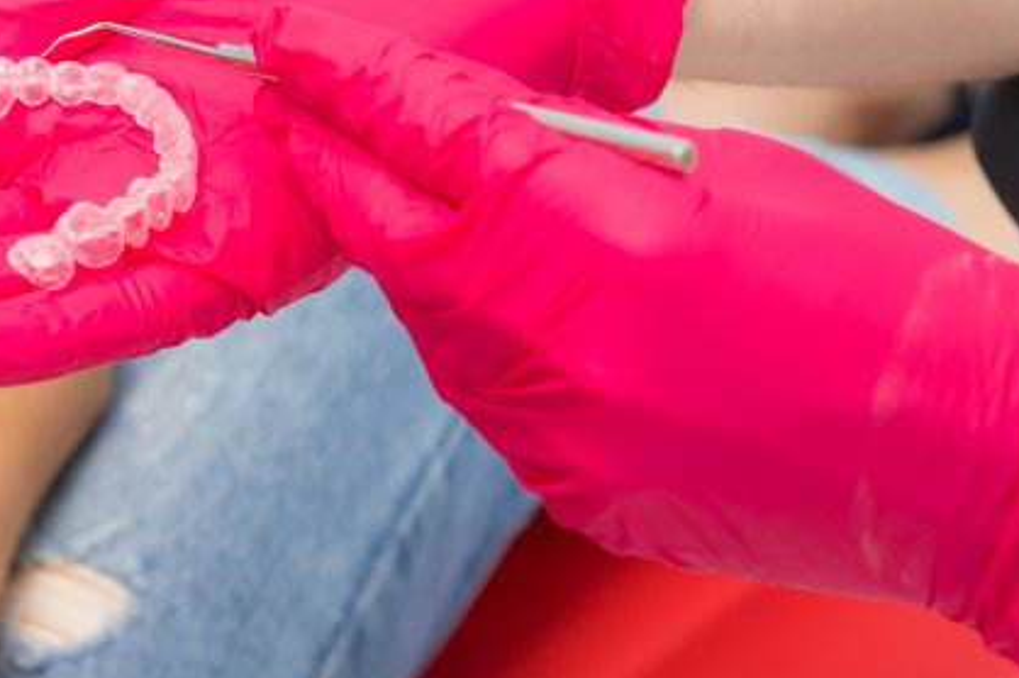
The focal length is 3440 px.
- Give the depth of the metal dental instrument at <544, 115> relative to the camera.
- about 73.5 cm
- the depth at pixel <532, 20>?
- about 81.5 cm
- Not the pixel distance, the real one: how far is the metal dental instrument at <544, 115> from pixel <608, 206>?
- about 2.8 cm
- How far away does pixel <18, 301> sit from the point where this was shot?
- about 75.2 cm
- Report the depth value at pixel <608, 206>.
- about 71.8 cm
